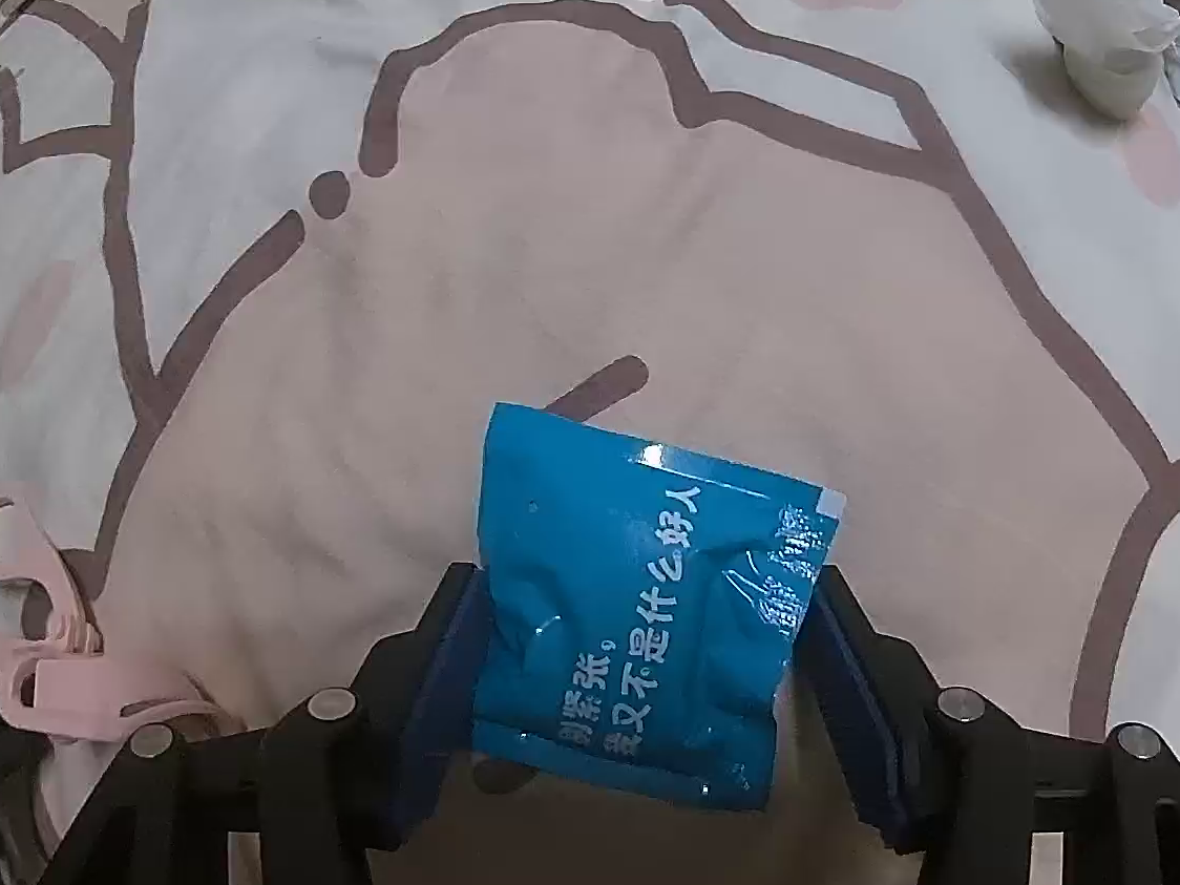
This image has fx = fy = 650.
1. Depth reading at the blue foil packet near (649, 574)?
100 millimeters
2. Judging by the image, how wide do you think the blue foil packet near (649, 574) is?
51 millimeters
